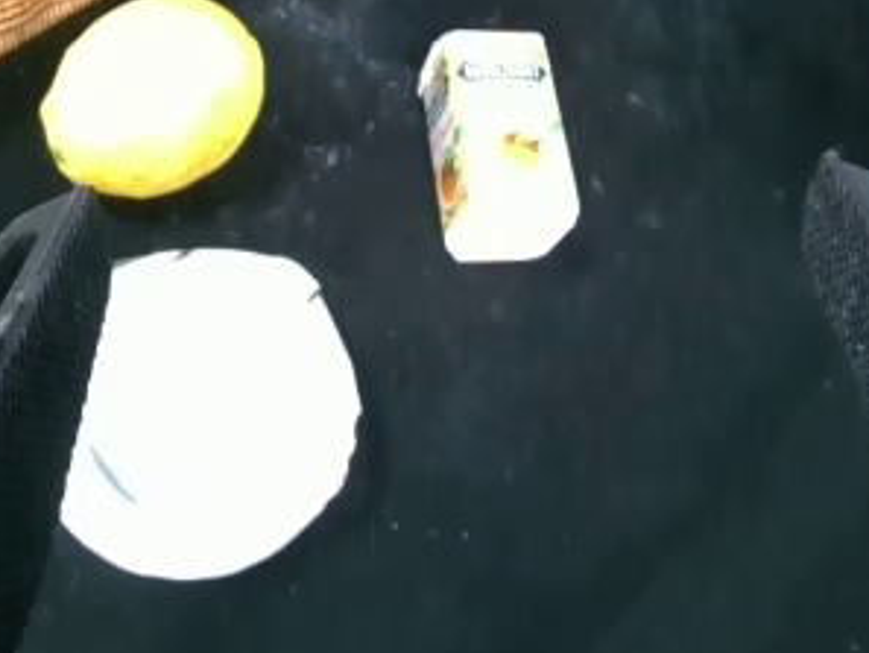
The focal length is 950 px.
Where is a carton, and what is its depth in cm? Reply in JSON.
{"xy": [504, 147], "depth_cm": 34.3}
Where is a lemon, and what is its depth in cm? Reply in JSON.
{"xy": [156, 95], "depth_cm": 31.4}
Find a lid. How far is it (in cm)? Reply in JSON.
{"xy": [206, 417], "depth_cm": 30.1}
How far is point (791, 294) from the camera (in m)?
0.390
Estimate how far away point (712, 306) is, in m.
0.380
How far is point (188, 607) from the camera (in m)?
0.296
